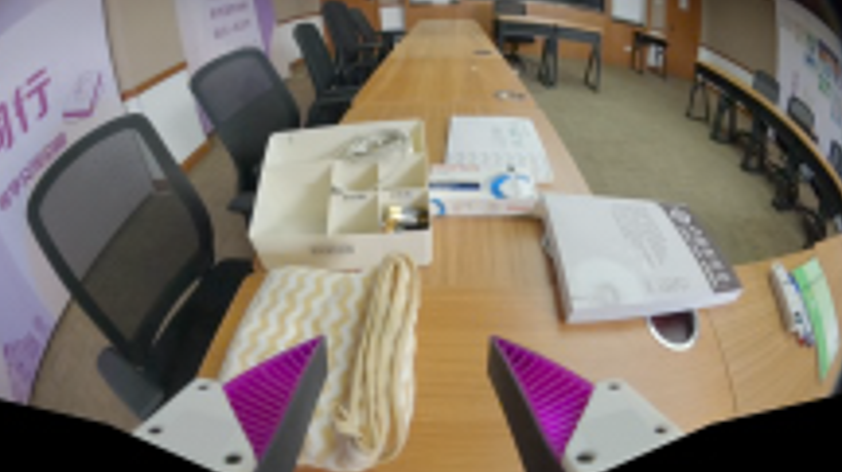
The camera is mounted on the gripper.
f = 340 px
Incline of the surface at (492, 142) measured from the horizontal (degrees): 3
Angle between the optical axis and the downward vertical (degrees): 49
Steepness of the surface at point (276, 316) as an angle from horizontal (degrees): 2
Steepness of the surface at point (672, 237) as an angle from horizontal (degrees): 2
